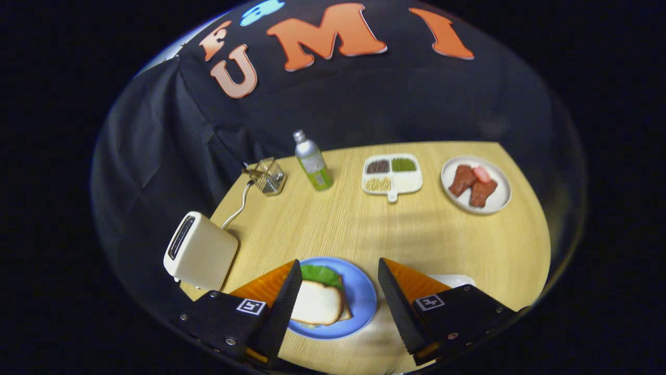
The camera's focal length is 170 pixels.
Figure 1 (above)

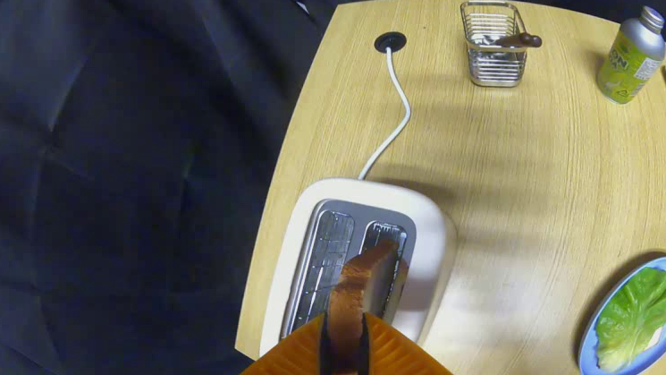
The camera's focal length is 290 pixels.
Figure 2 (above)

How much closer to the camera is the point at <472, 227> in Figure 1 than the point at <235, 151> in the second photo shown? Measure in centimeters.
53.9
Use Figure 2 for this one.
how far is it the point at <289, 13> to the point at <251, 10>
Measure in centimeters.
11.5
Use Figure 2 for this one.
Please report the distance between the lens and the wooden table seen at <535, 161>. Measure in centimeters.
29.7
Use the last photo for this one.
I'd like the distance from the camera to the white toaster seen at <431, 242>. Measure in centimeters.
18.3
